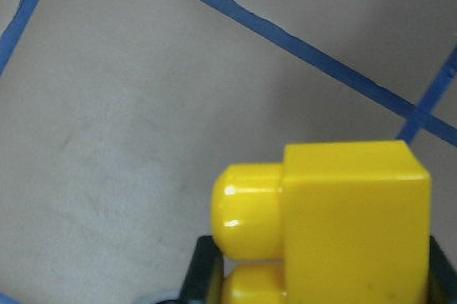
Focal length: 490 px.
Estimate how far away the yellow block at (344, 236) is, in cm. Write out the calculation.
Real size: about 5.9 cm
Edges: (213, 236), (430, 236)
Size in pixels = 430 - 213 = 217 px
Distance from the camera = focal length * real size / size in pixels = 490 * 5.9 / 217 = 13.3 cm
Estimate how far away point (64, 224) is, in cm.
30.9
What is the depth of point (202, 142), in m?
0.303
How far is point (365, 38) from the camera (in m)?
0.296
